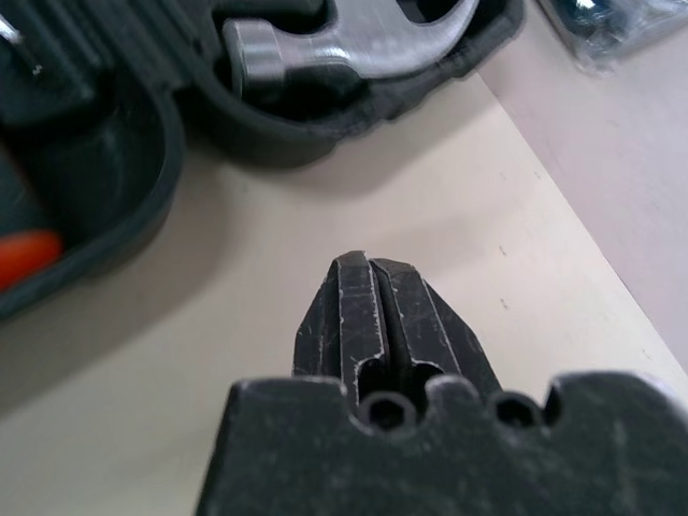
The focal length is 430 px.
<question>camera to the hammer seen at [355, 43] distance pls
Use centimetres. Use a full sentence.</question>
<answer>From where the picture was taken, the hammer seen at [355, 43] is about 13.1 centimetres away.</answer>
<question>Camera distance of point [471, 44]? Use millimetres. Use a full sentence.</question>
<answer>From the lens, point [471, 44] is about 144 millimetres away.</answer>
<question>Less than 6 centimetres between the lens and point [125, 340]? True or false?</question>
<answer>false</answer>
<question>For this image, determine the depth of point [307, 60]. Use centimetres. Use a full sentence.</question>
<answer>Point [307, 60] lies at roughly 12.3 centimetres from the camera.</answer>
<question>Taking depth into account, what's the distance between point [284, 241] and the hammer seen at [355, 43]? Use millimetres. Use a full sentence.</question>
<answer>A string stretched from point [284, 241] to the hammer seen at [355, 43] would measure 65 millimetres.</answer>
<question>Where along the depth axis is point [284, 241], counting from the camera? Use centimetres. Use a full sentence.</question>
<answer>Looking through the camera, point [284, 241] is about 12.3 centimetres away.</answer>
